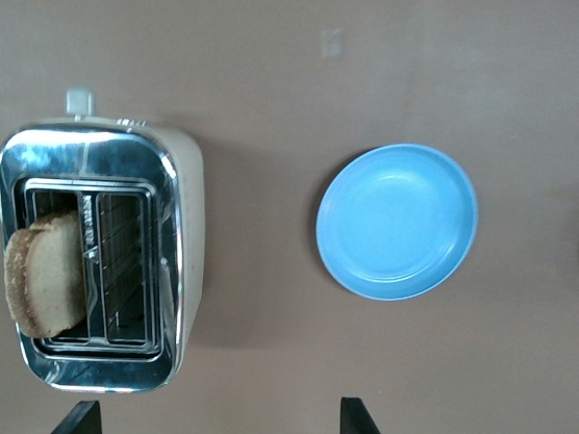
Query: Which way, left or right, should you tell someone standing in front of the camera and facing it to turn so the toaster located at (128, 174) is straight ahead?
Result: right
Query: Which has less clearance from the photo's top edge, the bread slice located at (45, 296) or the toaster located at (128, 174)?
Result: the toaster
